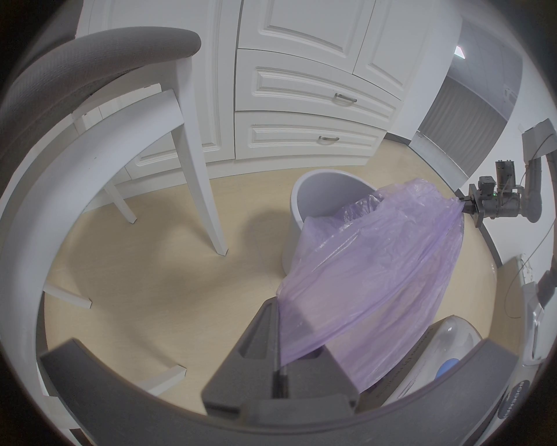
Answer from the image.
- nearest to cam (the surface at (281, 186)|the surface at (343, 181)): The surface at (343, 181).
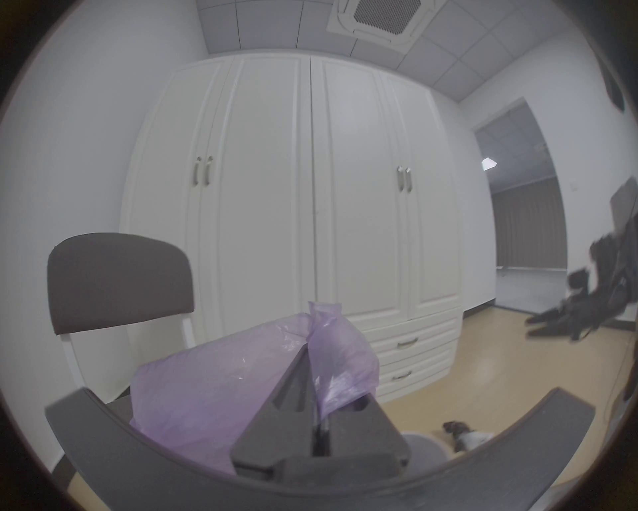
- nearest to cam (the surface at (198, 249)|the surface at (440, 197)): The surface at (198, 249).
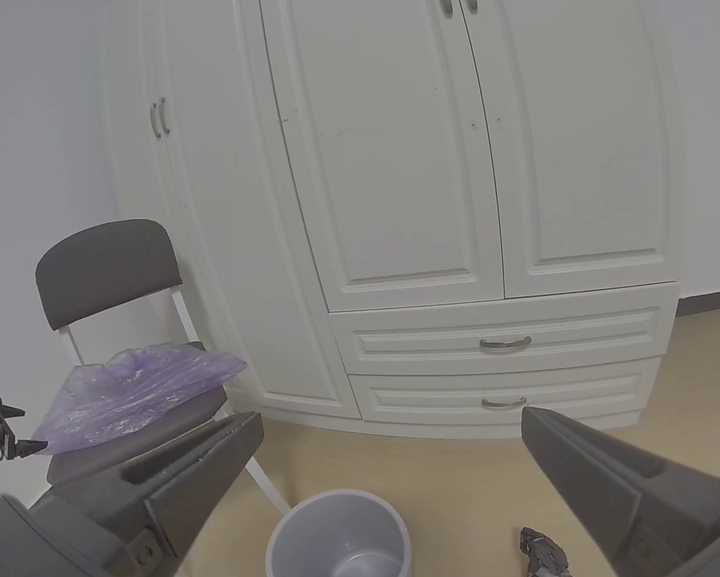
- nearest to cam (the surface at (624, 120)|the surface at (261, 260)): The surface at (624, 120).
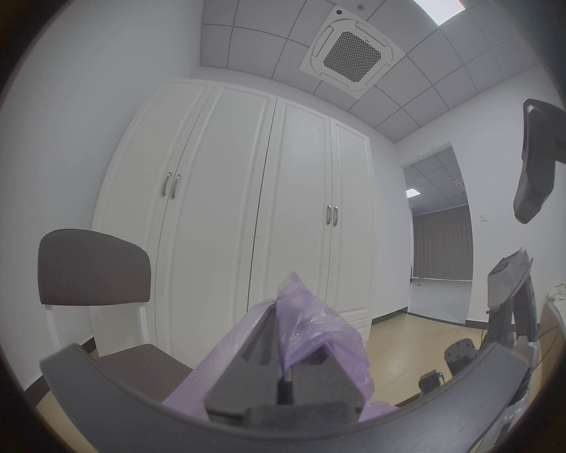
- nearest to cam (the surface at (374, 195)|the surface at (403, 285)): The surface at (374, 195).
